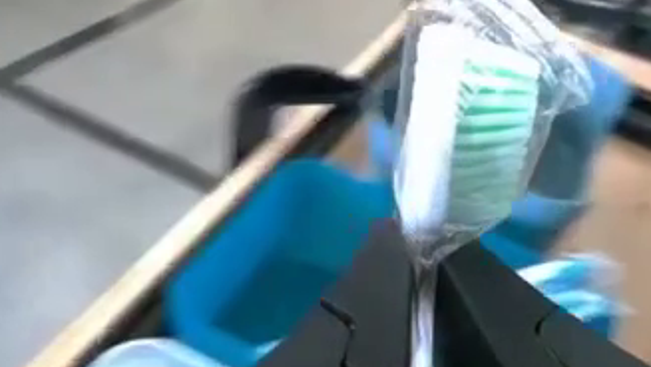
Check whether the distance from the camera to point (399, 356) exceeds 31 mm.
Yep.
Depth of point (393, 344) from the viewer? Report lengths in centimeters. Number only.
6.6
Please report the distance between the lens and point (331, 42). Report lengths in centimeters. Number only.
245.2
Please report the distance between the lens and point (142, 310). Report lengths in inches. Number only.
13.6
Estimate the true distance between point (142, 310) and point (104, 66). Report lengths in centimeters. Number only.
191.7
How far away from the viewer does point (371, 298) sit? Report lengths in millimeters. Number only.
77
